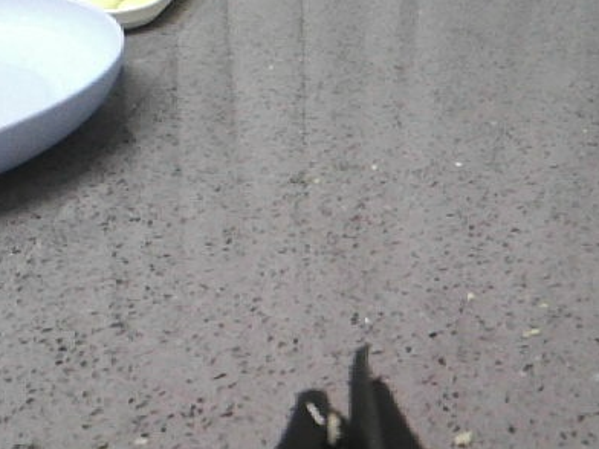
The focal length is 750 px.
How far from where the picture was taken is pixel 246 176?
30.0 centimetres

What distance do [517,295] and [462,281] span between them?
0.017 metres

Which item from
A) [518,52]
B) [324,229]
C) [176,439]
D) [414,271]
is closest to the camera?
[176,439]

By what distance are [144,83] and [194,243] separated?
0.516 ft

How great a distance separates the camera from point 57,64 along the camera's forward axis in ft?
1.265

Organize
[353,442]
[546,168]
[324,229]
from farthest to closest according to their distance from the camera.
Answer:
[546,168], [324,229], [353,442]

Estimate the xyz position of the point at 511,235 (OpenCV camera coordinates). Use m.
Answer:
(0.074, 0.004, 0.259)

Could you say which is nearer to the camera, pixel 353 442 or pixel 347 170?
pixel 353 442

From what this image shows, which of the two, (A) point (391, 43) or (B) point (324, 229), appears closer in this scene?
(B) point (324, 229)

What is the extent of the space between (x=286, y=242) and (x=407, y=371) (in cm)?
7.4

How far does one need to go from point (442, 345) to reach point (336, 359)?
30 millimetres

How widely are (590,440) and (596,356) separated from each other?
0.103 ft

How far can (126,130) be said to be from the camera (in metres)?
0.340

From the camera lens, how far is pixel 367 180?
29.5 centimetres

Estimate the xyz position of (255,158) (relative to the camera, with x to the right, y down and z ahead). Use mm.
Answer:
(-18, -28, 314)

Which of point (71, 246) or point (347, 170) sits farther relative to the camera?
point (347, 170)

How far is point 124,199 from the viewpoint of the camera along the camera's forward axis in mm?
288

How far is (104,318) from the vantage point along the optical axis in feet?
0.745

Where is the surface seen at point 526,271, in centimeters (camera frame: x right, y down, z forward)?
(7.4, 1.5, 24.1)

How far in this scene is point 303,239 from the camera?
0.261m

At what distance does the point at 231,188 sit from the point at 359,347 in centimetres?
10.4

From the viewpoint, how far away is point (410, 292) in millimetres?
233

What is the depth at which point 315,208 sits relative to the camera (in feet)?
0.913
